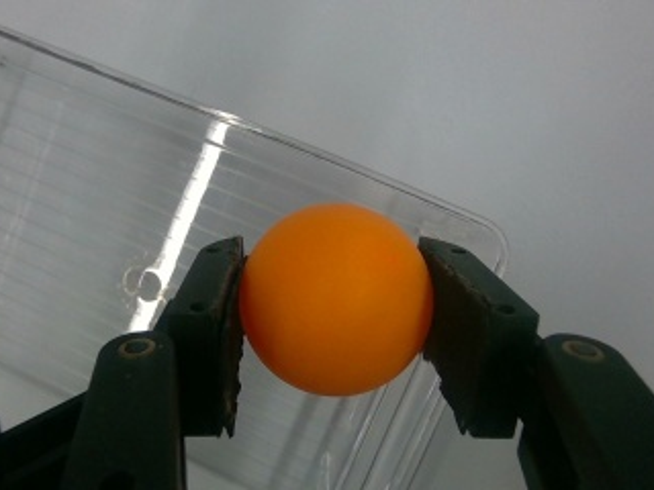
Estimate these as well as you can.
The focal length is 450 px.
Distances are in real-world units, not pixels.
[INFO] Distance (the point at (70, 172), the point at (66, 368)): 102 millimetres
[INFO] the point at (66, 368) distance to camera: 220 millimetres
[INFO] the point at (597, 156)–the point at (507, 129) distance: 39 millimetres
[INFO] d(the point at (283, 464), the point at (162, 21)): 225 millimetres
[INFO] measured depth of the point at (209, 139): 210 millimetres
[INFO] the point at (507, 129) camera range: 203 millimetres
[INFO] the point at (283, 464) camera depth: 215 millimetres
